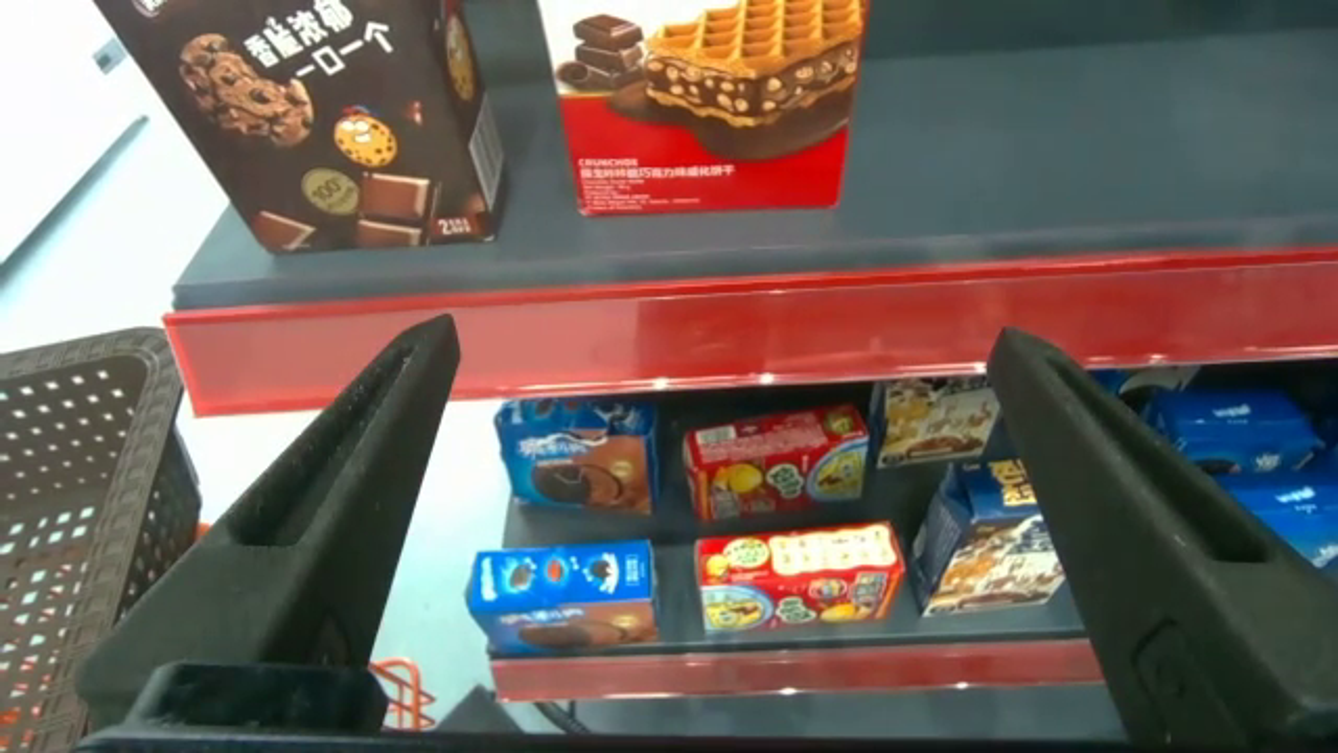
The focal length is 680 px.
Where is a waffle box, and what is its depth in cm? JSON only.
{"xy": [323, 93], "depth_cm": 18.8}
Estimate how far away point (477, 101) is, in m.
0.217
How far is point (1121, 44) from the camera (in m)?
0.280
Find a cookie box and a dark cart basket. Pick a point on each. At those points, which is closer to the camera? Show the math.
Cookie box: pixel (801, 576), depth ≈ 42.8 cm
Dark cart basket: pixel (67, 521), depth ≈ 36.1 cm
Depths: 36.1 < 42.8
Closer: dark cart basket
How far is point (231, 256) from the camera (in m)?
0.230
